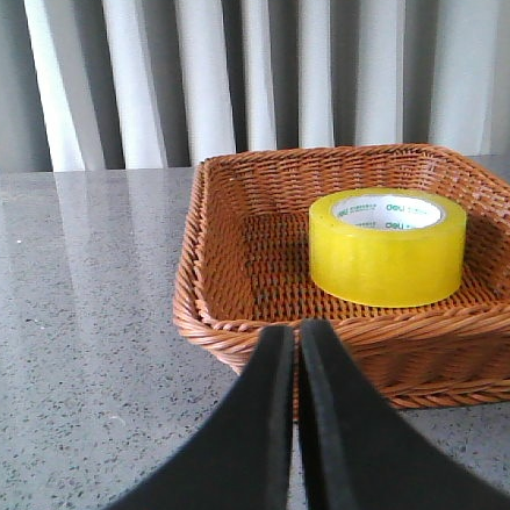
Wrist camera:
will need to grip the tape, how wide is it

To grasp the tape, the gripper must open about 10.4 centimeters.

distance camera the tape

The distance between the lens and the tape is 35.8 centimeters.

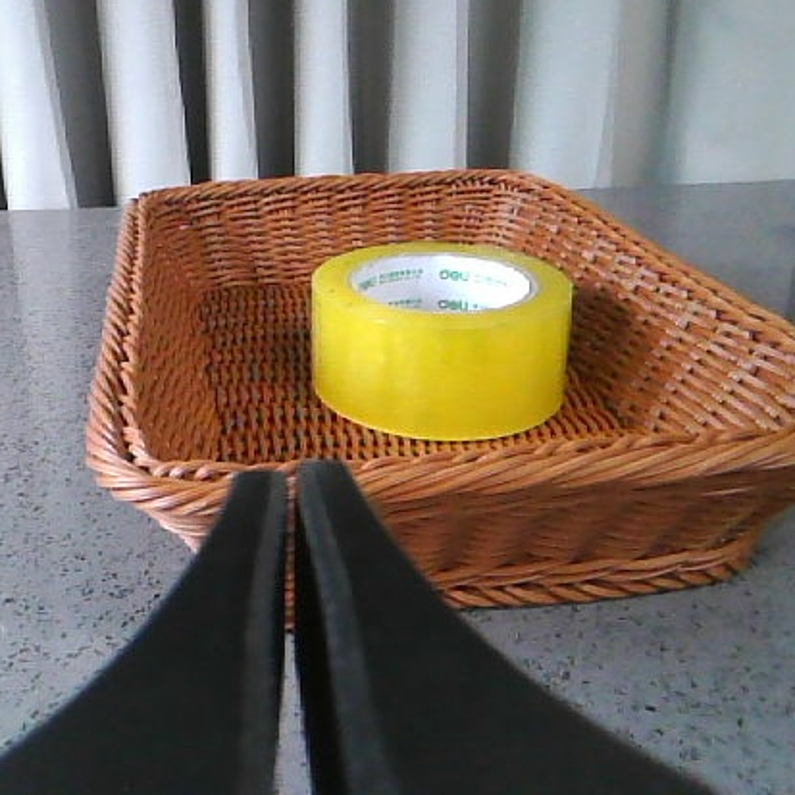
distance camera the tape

The distance between the lens and the tape is 35.9 centimeters.

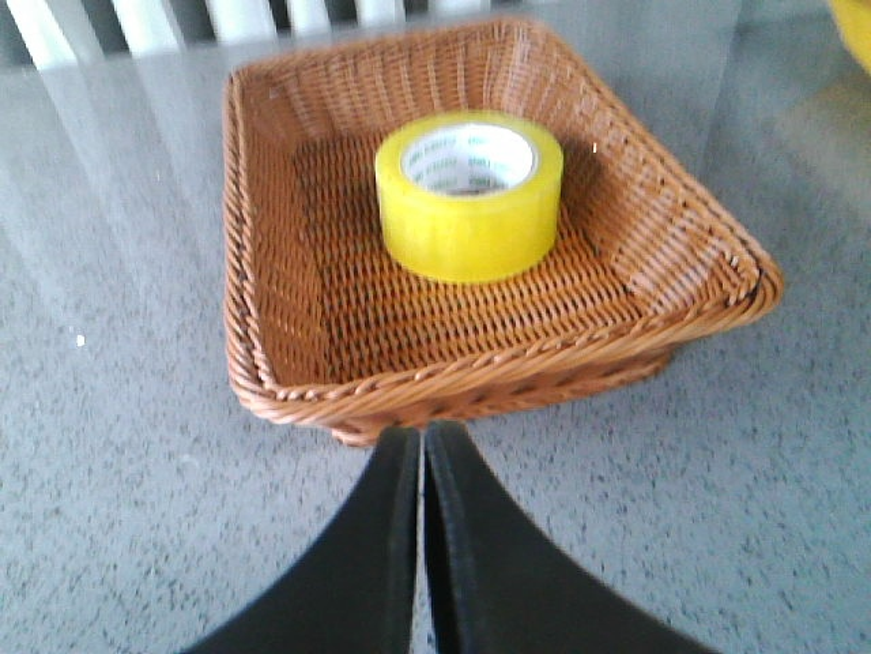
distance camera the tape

The distance between the lens and the tape is 44.4 centimeters.

